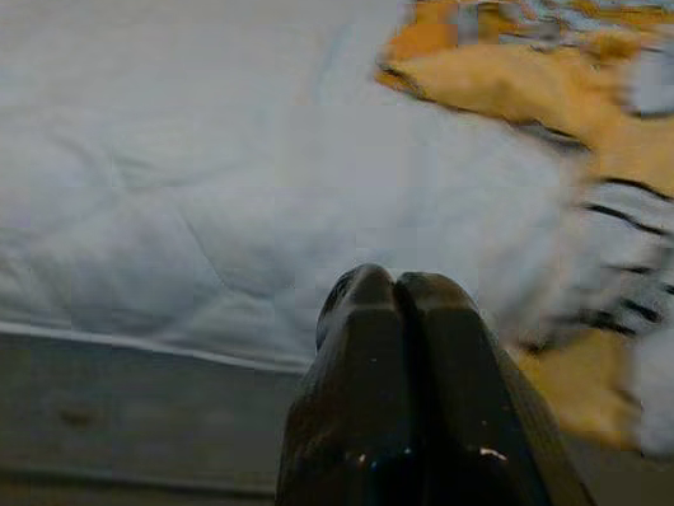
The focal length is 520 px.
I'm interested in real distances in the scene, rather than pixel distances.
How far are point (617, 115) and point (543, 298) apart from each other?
0.601 feet

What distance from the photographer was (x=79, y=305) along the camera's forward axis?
396 mm

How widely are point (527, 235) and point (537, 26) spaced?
1.683ft

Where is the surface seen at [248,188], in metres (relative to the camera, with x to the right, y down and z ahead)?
(-0.071, -0.051, 0.419)

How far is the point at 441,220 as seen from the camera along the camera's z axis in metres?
0.41

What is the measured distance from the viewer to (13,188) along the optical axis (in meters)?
0.41

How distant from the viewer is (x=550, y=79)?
1.640ft

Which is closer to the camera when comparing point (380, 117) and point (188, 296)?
point (188, 296)

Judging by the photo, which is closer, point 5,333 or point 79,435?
point 5,333

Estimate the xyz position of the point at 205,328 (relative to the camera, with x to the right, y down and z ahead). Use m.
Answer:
(-0.100, 0.058, 0.401)

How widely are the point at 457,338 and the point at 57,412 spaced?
495 millimetres

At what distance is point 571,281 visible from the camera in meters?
0.38

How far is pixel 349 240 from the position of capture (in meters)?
0.40

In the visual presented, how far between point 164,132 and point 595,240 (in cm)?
36.9

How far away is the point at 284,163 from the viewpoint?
0.44m

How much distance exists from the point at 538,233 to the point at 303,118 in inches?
9.49

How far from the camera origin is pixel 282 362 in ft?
1.34

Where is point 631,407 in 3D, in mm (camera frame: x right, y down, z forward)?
(215, 113, 373)

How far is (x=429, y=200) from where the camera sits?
42.3 cm

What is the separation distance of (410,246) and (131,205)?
0.715 ft
